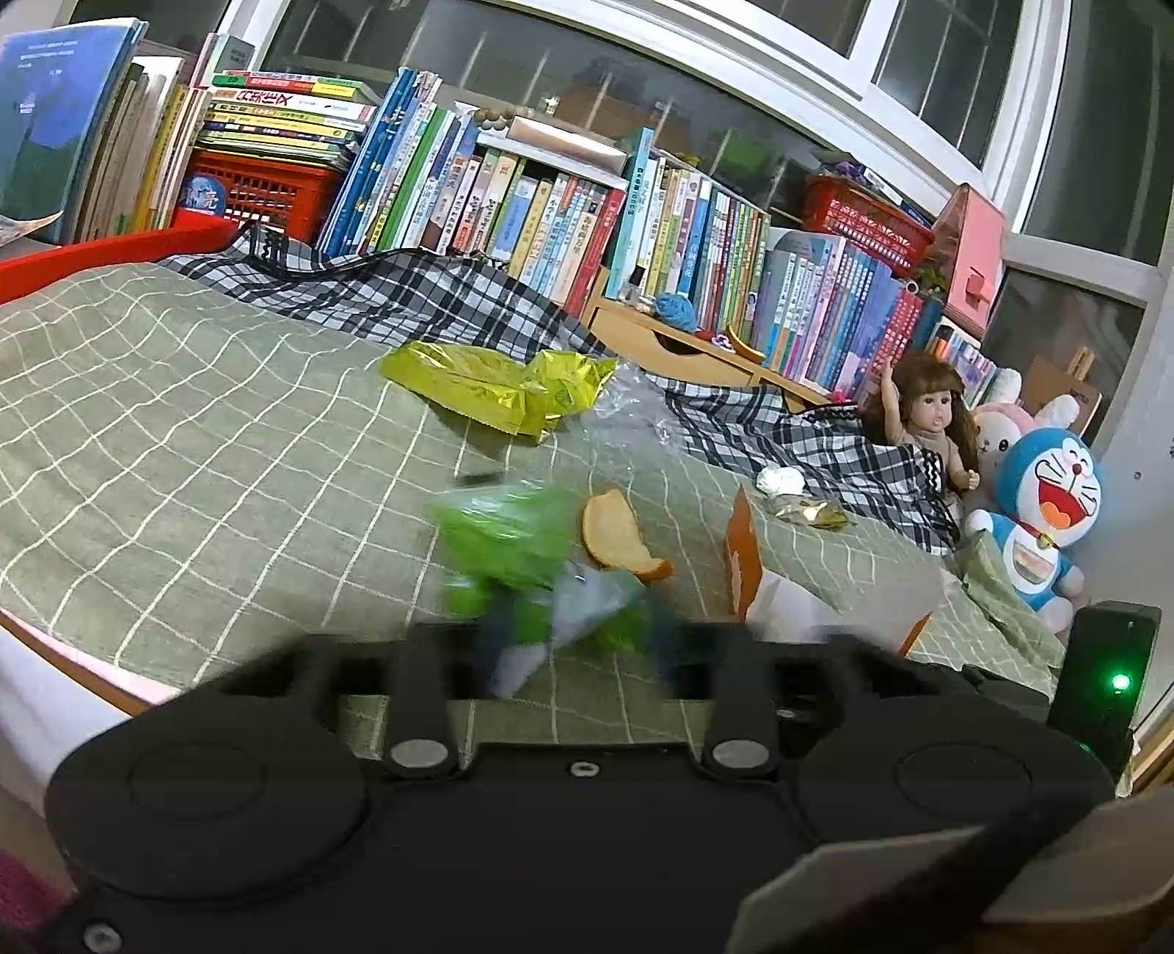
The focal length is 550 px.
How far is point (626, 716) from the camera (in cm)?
20.1
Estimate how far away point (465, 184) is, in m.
0.631
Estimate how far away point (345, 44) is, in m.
0.724
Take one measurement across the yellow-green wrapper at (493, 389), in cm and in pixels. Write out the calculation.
True span ≈ 14.2 cm
Edge pixels: (394, 381), (595, 399)
Apparent span = √((595 - 394)² + (399 - 381)²) = 202 px
